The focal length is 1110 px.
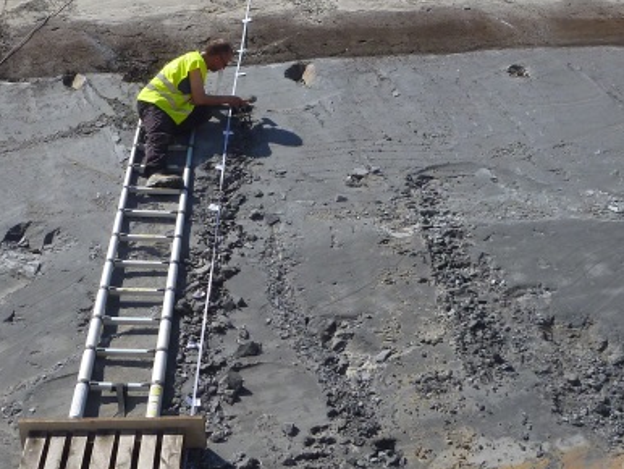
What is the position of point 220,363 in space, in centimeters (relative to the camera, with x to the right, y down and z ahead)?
(-63, 86, 767)

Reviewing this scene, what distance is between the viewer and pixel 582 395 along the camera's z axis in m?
7.48

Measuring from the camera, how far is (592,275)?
831 centimetres

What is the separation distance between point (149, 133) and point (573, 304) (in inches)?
141

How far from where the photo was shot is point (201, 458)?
23.1 feet

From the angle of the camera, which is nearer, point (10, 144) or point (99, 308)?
point (99, 308)

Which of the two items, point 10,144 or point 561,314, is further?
point 10,144

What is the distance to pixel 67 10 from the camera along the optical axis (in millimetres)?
11135

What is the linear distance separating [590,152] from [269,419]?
12.5ft

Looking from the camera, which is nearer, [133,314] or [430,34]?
[133,314]

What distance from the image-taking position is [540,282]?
27.1 feet

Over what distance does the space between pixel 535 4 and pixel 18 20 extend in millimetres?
5249

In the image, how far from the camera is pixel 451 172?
30.0 ft

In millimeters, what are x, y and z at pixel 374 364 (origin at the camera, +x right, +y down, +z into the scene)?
(406, 857, 7661)

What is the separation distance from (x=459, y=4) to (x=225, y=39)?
2.44 meters

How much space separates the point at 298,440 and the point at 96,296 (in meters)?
1.94

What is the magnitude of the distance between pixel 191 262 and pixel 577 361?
280 cm

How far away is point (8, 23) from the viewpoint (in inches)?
432

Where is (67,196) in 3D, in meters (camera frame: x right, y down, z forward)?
(-2.00, -0.31, 8.99)

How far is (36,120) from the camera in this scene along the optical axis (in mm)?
9780

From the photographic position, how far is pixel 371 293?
8.13 m
